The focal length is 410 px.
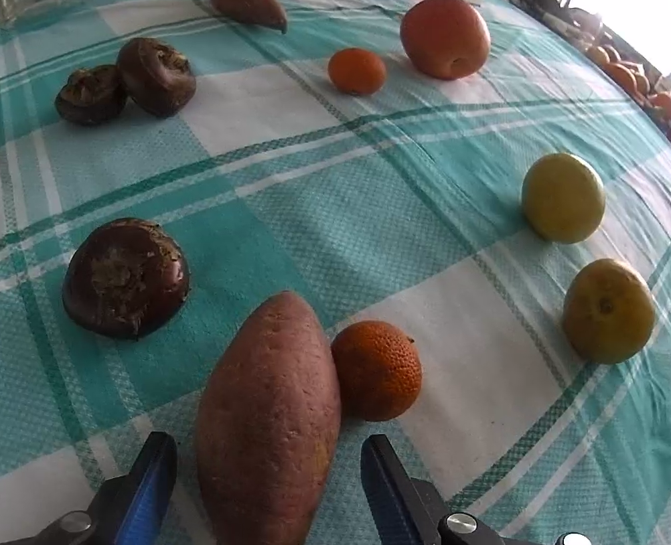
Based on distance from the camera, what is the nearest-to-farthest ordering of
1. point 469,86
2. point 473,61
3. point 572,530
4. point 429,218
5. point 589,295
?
1. point 572,530
2. point 589,295
3. point 429,218
4. point 473,61
5. point 469,86

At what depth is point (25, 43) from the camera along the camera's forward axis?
0.233m

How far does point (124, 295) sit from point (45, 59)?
24.4 centimetres

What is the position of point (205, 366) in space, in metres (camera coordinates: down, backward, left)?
(0.031, -0.130, 0.043)

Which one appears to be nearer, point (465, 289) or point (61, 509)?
point (61, 509)

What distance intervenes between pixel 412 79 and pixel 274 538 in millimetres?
292

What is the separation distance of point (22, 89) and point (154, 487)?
0.867 feet

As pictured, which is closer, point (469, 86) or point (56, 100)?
point (56, 100)

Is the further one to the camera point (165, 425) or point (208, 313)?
point (208, 313)

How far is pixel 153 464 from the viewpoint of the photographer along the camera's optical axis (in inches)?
3.45

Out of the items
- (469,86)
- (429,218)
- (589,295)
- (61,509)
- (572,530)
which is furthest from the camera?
(469,86)

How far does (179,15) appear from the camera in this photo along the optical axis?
0.277 m

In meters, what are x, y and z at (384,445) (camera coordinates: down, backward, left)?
(0.045, -0.103, -0.014)

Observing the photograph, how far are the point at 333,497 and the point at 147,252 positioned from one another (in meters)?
0.099

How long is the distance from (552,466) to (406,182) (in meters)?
0.148

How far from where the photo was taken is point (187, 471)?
110 millimetres

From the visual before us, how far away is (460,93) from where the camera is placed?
0.286 metres

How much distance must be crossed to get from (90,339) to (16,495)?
6.2 centimetres

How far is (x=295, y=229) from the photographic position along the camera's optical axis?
0.170 metres

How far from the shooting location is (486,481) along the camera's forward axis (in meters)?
0.130

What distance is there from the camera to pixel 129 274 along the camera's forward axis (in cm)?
11.8

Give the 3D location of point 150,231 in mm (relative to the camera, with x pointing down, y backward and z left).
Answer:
(-14, -124, 59)

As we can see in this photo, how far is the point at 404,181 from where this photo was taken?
0.205m
